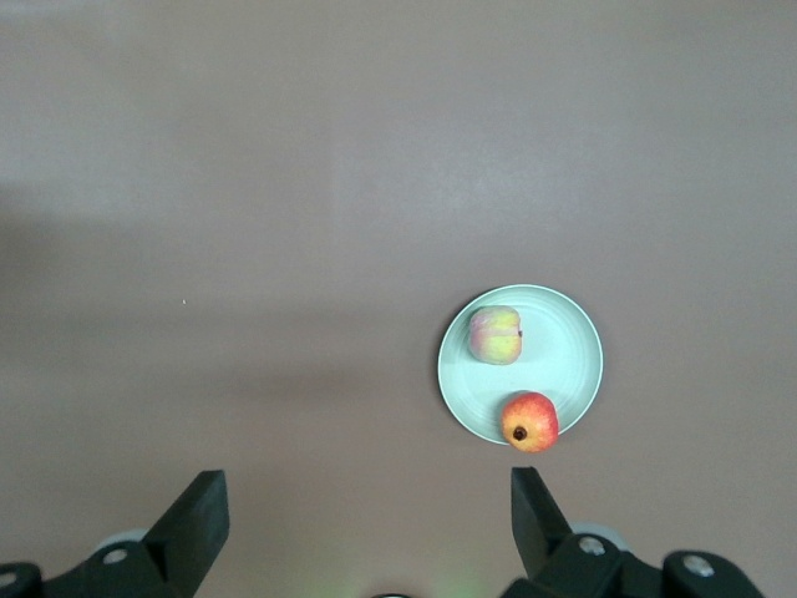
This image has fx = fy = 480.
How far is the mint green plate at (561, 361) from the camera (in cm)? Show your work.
Physical span: about 22.2 cm
Edges: (439, 378), (600, 346)
Apparent span = sqrt((600 - 439)^2 + (378 - 346)^2) = 164 px
Distance = focal length * physical span / apparent span = 480 * 22.2 / 164 = 65.0 cm
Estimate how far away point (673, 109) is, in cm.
62.3
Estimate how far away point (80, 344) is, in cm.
67.1
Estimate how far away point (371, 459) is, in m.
0.693
